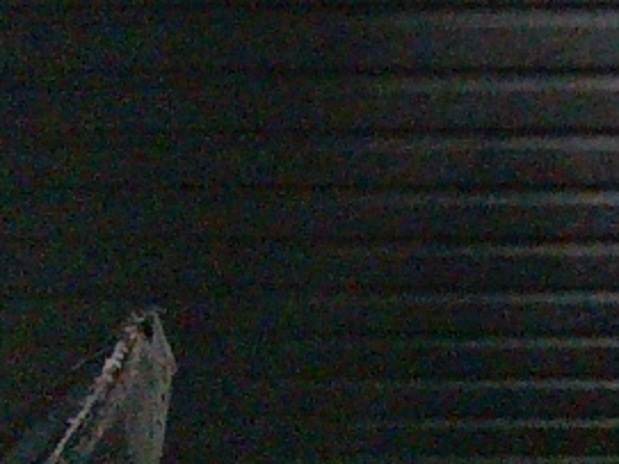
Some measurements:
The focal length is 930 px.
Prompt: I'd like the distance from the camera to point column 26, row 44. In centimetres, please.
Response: ~30cm

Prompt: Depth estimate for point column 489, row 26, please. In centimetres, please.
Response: ~27cm

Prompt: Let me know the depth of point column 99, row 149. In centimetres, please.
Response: ~32cm

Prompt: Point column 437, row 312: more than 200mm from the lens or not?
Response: yes

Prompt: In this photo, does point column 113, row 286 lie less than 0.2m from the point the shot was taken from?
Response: no

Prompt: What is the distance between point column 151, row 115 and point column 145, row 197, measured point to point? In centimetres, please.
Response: ~3cm

